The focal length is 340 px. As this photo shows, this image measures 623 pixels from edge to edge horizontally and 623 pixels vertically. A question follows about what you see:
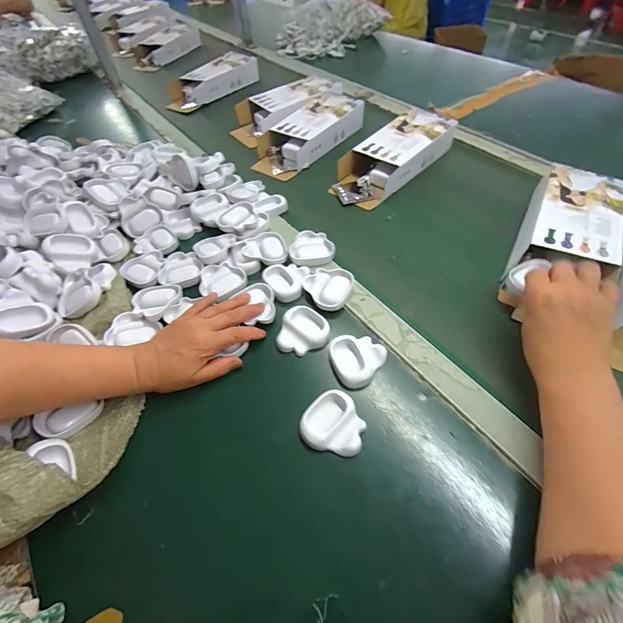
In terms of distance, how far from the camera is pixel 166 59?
103.6cm

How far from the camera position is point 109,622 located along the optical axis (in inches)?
10.94

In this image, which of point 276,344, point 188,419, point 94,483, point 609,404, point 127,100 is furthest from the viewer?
point 127,100

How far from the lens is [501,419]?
343 millimetres

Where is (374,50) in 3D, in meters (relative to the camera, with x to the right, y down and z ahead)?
(0.208, -0.865, 1.135)

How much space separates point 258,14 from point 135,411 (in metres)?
1.580

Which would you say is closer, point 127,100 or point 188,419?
point 188,419

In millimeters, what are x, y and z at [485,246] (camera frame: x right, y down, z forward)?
(241, -91, 474)

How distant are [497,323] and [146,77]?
45.42 inches

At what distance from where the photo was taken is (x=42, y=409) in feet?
1.074

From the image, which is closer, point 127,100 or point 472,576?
point 472,576

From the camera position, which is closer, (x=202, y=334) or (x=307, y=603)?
(x=307, y=603)

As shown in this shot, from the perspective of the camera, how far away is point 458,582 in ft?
0.902

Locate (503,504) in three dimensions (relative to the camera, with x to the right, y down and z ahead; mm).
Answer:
(169, 170, 301)

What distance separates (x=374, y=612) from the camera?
0.269 m

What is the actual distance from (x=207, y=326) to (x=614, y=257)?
18.82 inches

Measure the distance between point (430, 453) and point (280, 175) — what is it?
1.730 feet

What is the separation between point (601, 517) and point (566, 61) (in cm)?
209.2

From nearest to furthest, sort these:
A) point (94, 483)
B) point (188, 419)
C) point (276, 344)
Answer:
point (94, 483), point (188, 419), point (276, 344)

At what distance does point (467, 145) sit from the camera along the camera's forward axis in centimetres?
63.7

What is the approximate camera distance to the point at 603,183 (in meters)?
0.467

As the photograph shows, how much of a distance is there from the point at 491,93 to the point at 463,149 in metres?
0.239

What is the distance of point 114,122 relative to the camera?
844 mm
